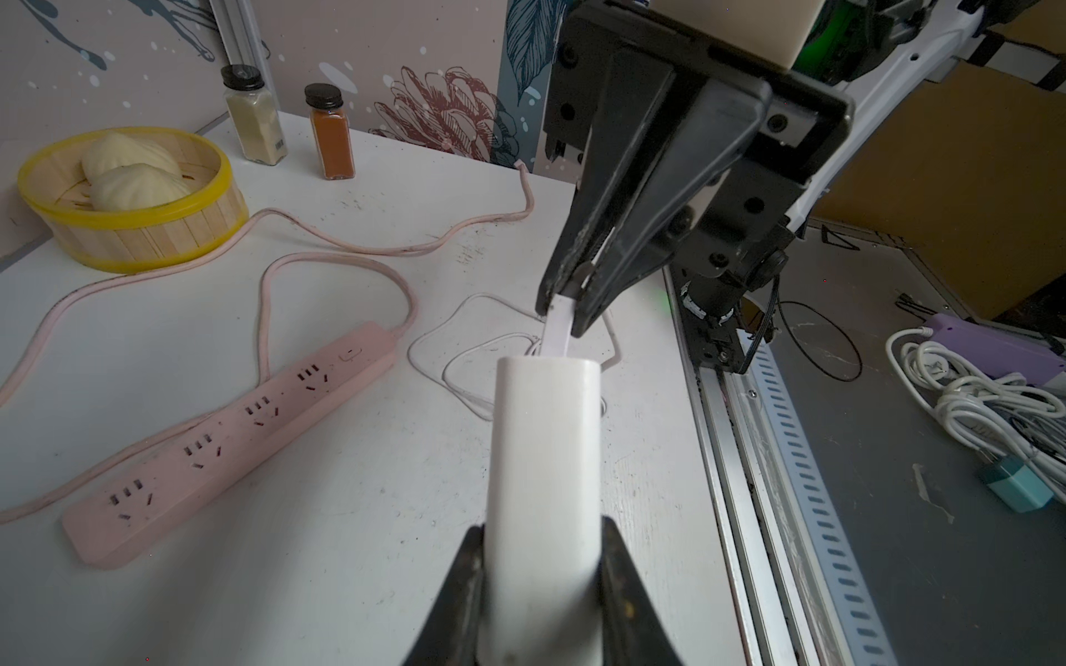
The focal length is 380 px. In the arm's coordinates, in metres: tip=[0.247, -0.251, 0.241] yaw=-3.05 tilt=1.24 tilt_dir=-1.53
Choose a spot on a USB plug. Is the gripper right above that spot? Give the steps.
USB plug: at (558, 334)
Spot straight below the gripper: (531, 537)
Gap right in the picture ≈ 0.004 m
Gap up in the picture ≈ 0.042 m
Picture right, in the arm's axes = (cos(yaw), sin(yaw)) = (cos(-3.05), sin(-3.05)) = (-0.996, -0.091)
Picture up, in the arm's axes = (-sin(yaw), cos(yaw)) = (0.091, -0.996)
Move = gap right × picture right + gap up × picture up = 0.004 × (-0.996, -0.091) + 0.042 × (0.091, -0.996) = (0.000, -0.042) m
New position = tip + move = (0.247, -0.251) + (0.000, -0.042) = (0.247, -0.293) m
Length of the move = √(0.000² + (-0.042)²) = 0.042 m
Lined up (within 0.02 m)? 0.042 ≥ 0.02, so no
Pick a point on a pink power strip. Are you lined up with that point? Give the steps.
Pink power strip: at (231, 439)
Spot straight below the gripper: (531, 537)
Gap right in the picture ≈ -0.197 m
Gap up in the picture ≈ 0.107 m
Picture right, in the arm's axes = (cos(yaw), sin(yaw)) = (cos(-3.05), sin(-3.05)) = (-0.996, -0.091)
Picture up, in the arm's axes = (-sin(yaw), cos(yaw)) = (0.091, -0.996)
Move = gap right × picture right + gap up × picture up = -0.197 × (-0.996, -0.091) + 0.107 × (0.091, -0.996) = (0.206, -0.089) m
New position = tip + move = (0.247, -0.251) + (0.206, -0.089) = (0.453, -0.340) m
Length of the move = √(0.206² + (-0.089)²) = 0.224 m
Lined up (within 0.02 m)? 0.224 ≥ 0.02, so no
